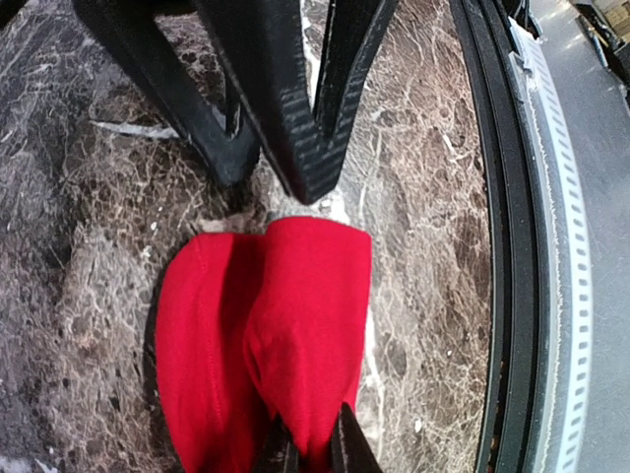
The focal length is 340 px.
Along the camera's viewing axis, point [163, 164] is 10.6 cm out.
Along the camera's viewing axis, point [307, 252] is 8.6 cm out.
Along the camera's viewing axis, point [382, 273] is 12.7 cm out.
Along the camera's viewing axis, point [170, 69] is 7.6 cm out.
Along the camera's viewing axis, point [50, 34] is 9.6 cm out.
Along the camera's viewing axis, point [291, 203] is 11.9 cm out.
